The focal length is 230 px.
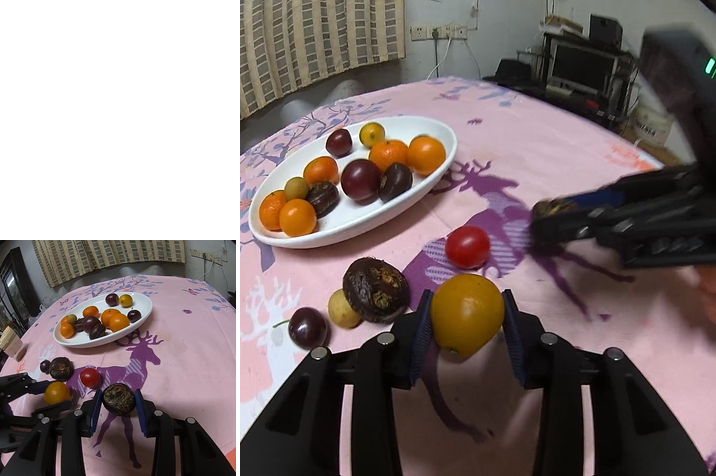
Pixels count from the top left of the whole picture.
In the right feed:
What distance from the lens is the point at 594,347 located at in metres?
0.122

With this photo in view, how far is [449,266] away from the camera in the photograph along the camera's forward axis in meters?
0.162

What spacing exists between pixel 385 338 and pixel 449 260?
86 millimetres

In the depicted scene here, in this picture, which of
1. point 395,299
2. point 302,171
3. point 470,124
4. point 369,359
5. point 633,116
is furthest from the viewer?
point 633,116

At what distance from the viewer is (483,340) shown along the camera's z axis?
0.311 ft

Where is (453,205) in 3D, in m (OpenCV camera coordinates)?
(-0.022, -0.030, 0.203)

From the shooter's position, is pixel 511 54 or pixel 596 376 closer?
pixel 596 376

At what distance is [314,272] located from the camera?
0.475 feet

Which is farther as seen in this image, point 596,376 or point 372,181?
point 372,181

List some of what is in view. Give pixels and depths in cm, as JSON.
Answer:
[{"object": "smooth yellow-orange fruit", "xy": [467, 315], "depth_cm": 9.3}]

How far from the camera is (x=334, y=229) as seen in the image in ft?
0.427

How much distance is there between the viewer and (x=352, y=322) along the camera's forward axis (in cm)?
11.8

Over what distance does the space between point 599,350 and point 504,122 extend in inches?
13.78

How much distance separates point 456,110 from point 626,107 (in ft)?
3.794

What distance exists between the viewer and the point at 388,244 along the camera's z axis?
0.554 feet

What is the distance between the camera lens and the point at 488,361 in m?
0.119

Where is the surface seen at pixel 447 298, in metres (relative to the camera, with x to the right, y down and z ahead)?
(-0.014, 0.027, 0.098)

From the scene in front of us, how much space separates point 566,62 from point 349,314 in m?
1.654
